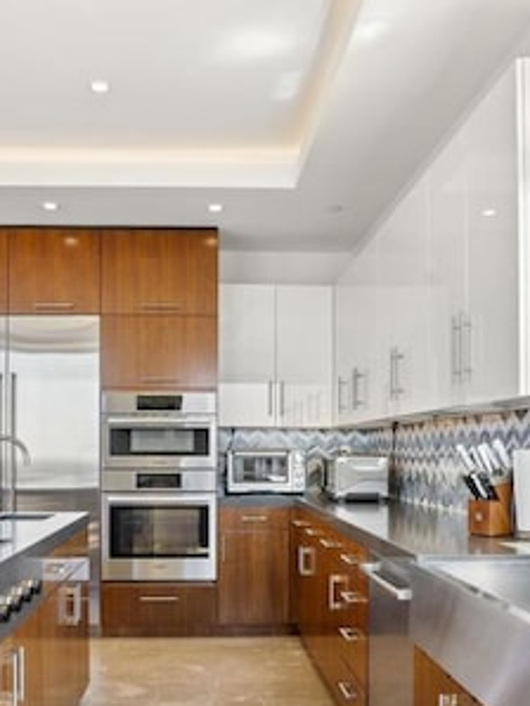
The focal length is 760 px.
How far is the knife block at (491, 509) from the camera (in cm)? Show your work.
Edges: (494, 481), (494, 538)
Actual span ≈ 20.2 cm
Span in the image = 538 - 481 = 57 px
Depth = focal length * actual span / span in the image = 760 * 20.2 / 57 = 269.3 cm
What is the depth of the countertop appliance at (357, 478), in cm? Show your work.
Edges: (324, 477), (389, 477)
Actual span ≈ 37.9 cm
Span in the image = 389 - 324 = 65 px
Depth = focal length * actual span / span in the image = 760 * 37.9 / 65 = 443.1 cm
